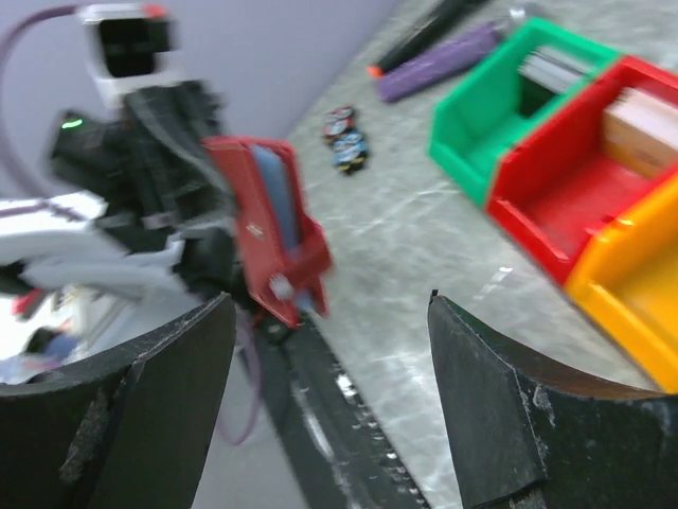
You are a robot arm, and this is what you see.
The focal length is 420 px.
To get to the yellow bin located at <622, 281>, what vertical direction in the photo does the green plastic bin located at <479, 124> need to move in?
down
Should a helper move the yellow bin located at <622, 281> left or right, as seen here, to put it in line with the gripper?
left
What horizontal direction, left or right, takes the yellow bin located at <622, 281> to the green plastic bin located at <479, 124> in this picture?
left
